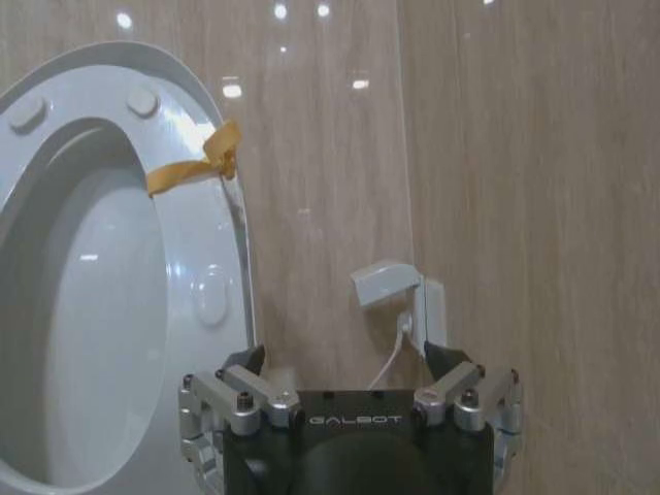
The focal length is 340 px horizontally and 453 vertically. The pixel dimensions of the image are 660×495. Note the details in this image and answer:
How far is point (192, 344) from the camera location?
1.060 feet

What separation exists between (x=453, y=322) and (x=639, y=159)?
0.337m

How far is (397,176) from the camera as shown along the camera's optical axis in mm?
687

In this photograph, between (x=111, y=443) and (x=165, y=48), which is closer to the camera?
(x=111, y=443)

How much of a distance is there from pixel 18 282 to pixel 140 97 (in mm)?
207

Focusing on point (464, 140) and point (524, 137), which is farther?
point (464, 140)

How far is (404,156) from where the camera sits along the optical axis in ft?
2.274

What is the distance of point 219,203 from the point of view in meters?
0.361

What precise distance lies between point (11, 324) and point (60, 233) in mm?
89

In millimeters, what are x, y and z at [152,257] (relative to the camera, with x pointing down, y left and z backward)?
(6, 227, -414)

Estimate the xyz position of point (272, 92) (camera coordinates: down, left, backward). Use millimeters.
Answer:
(-249, 127, -694)

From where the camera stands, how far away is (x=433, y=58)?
578mm

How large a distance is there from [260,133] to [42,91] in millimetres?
354

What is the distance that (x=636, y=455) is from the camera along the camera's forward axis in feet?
0.849

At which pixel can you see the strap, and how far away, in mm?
[191, 164], 371 mm

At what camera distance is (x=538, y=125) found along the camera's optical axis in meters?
0.345

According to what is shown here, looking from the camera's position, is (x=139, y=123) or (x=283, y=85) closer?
(x=139, y=123)

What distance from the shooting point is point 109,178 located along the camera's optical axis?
1.386 feet
